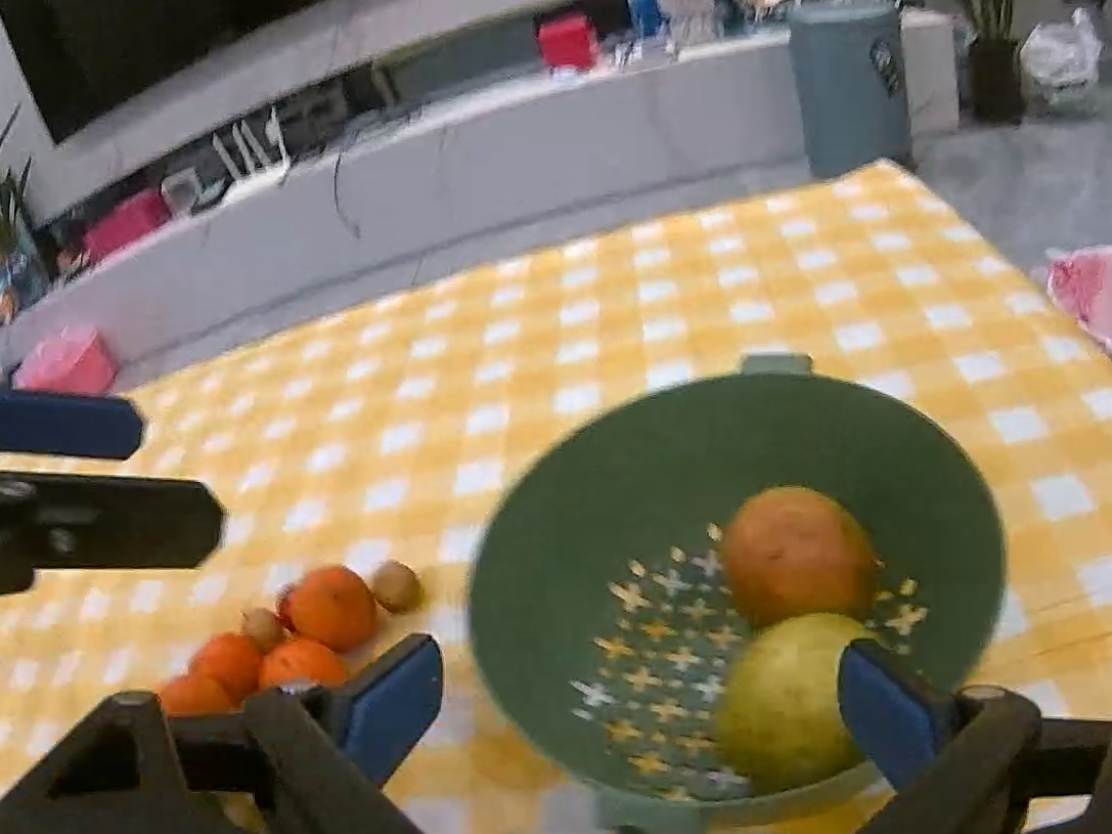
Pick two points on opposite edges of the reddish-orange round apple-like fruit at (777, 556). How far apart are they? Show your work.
Real size ≈ 6.3 cm
Edge pixels: (721, 561), (870, 548)
Size in pixels = sqrt((870 - 721)^2 + (561 - 548)^2) = 150 px
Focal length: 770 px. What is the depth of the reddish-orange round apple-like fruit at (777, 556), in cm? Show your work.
Distance = focal length * real size / size in pixels = 770 * 6.3 / 150 = 32.3 cm
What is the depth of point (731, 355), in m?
0.496
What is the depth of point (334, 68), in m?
1.734
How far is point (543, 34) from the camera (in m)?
1.684
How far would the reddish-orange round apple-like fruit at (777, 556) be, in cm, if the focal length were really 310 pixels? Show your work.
Distance = focal length * real size / size in pixels = 310 * 6.3 / 150 = 13.0 cm
